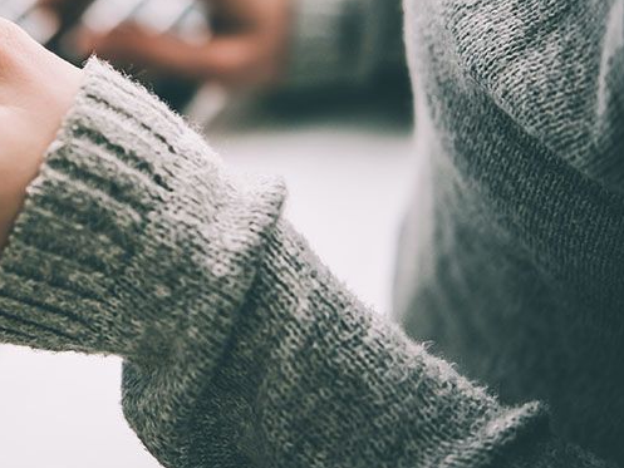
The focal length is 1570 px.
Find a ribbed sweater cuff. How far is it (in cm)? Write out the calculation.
Location: (116, 225)
Edges: (10, 340), (199, 134)
Size in pixels = sqrt((199 - 10)**2 + (340 - 134)**2) = 280 px
Real size ~ 10.3 cm
Distance from the camera = focal length * real size / size in pixels = 1570 * 10.3 / 280 = 57.8 cm
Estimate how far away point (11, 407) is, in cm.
73.3
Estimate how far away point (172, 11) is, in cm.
92.8
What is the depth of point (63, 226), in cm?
57.5
